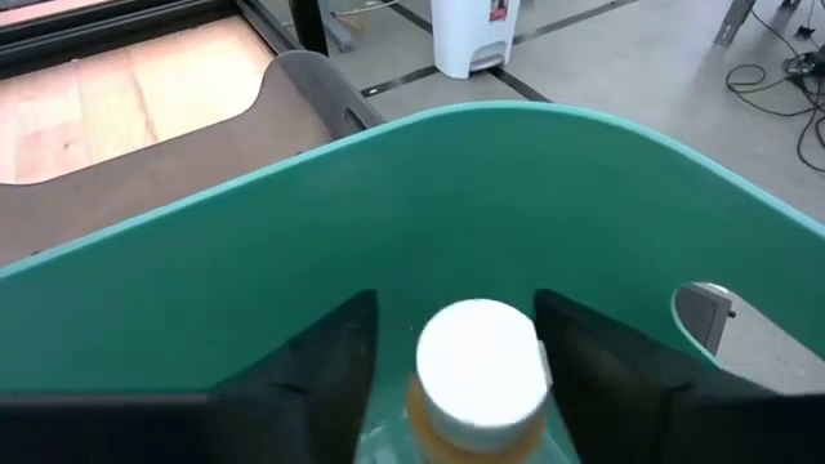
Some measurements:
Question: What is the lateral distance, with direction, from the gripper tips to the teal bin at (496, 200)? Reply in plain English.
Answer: 1.2 centimeters to the right, approximately.

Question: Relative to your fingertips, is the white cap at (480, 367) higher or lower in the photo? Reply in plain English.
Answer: The white cap at (480, 367) is lower in the photo.

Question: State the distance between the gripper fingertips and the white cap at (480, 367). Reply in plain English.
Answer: Around 3.5 centimeters to the white cap at (480, 367).

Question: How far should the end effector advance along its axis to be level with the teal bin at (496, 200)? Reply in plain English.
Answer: 1.6 centimeters in the pointing direction.

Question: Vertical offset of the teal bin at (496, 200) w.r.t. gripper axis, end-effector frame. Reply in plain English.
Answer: A correction of 2.4 centimeters up.

